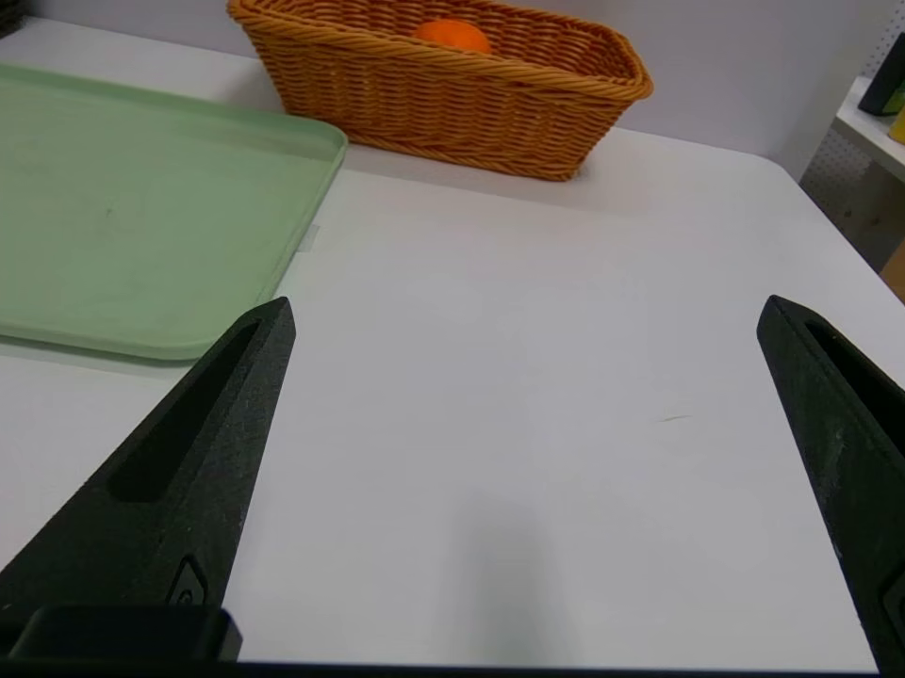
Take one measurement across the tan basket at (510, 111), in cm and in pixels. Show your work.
True size ≈ 25.2 cm
Edge pixels: (251, 38), (624, 111)
Apparent size = √((624 - 251)² + (111 - 38)²) = 380 px
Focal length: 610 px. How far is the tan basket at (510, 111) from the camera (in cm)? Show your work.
Distance from the camera = focal length · true size / apparent size = 610 · 25.2 / 380 = 40.5 cm
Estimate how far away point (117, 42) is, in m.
0.549
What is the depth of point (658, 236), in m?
0.431
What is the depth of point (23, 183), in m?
0.344
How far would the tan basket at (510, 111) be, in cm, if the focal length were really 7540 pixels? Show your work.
Distance from the camera = focal length · true size / apparent size = 7540 · 25.2 / 380 = 500.0 cm
